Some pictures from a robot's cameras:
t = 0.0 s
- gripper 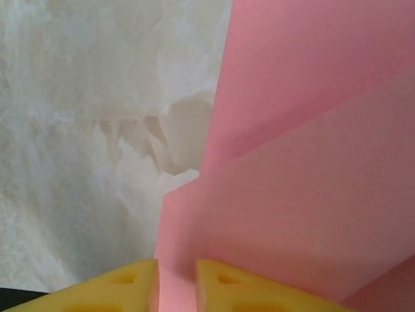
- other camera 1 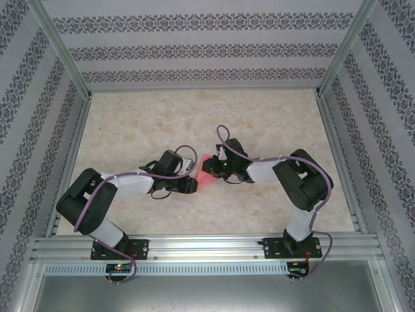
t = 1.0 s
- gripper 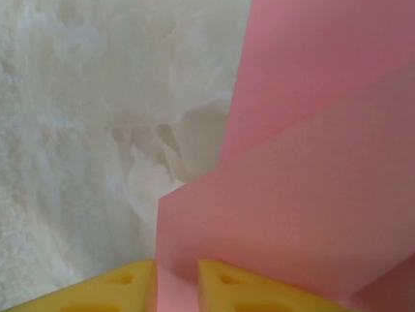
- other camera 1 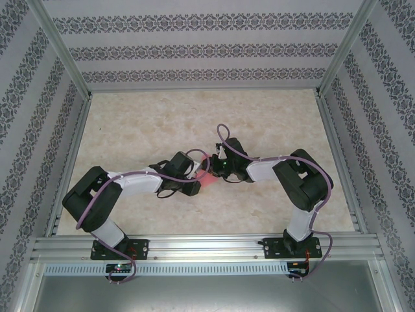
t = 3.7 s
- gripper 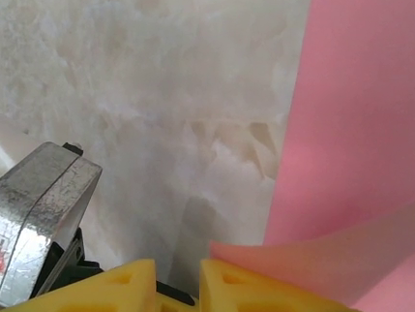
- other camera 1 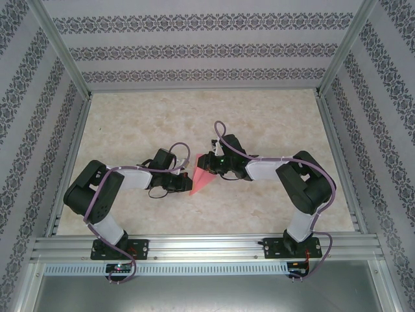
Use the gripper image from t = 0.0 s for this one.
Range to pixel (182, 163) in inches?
5.0 inches
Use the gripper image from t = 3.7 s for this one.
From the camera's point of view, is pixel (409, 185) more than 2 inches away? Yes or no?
yes
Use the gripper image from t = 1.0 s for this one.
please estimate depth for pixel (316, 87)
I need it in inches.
3.2 inches
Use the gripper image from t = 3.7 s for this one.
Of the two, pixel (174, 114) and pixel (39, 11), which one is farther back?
pixel (39, 11)
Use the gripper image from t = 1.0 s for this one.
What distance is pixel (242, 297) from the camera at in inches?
2.9 inches
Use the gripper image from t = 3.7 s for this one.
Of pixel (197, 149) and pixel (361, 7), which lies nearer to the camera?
pixel (361, 7)
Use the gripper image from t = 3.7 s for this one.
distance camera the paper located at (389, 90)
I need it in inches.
4.2 inches
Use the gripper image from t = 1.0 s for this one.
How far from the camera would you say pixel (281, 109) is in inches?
3.5 inches
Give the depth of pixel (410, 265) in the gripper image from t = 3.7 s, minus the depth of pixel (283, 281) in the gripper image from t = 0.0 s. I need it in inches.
1.1 inches
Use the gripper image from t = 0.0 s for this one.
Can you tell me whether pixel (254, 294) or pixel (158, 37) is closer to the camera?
pixel (254, 294)
